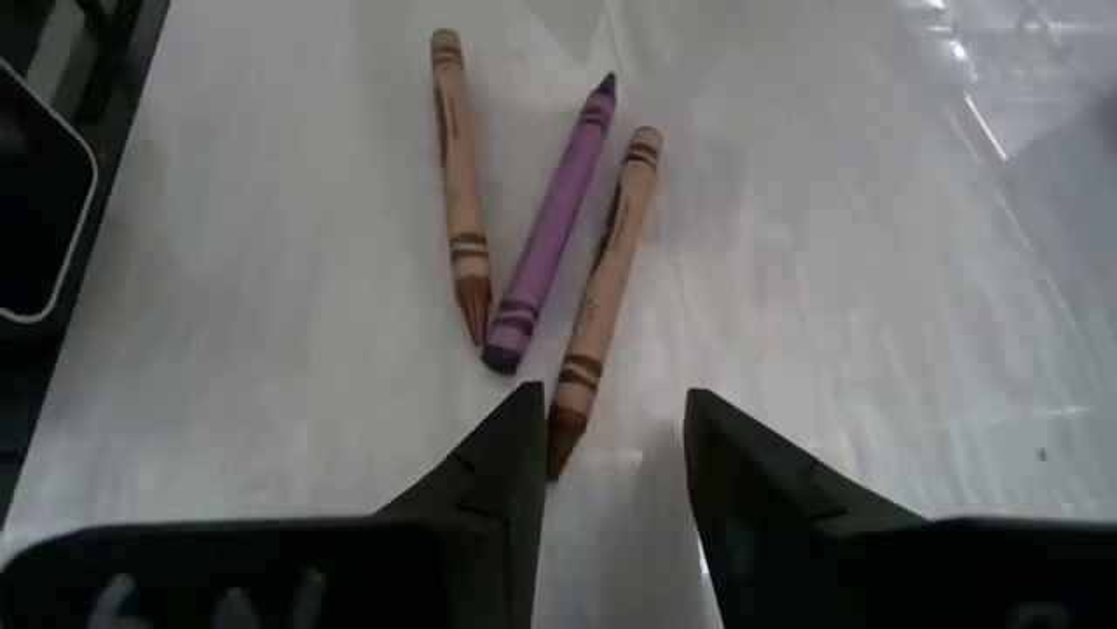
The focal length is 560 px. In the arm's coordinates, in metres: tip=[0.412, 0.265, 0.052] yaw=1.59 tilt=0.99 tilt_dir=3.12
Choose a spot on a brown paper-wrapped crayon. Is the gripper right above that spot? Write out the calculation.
Brown paper-wrapped crayon: pixel (587, 350)
Going straight down, the gripper lands at: (614, 429)
Offset right in the image ≈ -0.007 m
Offset up in the image ≈ 0.015 m
Image right, in the arm's axes = (cos(yaw), sin(yaw)) = (cos(1.59), sin(1.59)) = (-0.019, 1.000)
Image up, in the arm's axes = (-sin(yaw), cos(yaw)) = (-1.000, -0.019)
Move = offset right × image right + offset up × image up = -0.007 × (-0.019, 1.000) + 0.015 × (-1.000, -0.019) = (-0.015, -0.007) m
New position = tip + move = (0.412, 0.265) + (-0.015, -0.007) = (0.397, 0.258) m
Length of the move = √((-0.015)² + (-0.007)²) = 0.017 m
Lined up (within 0.02 m)? 0.017 < 0.02, so yes
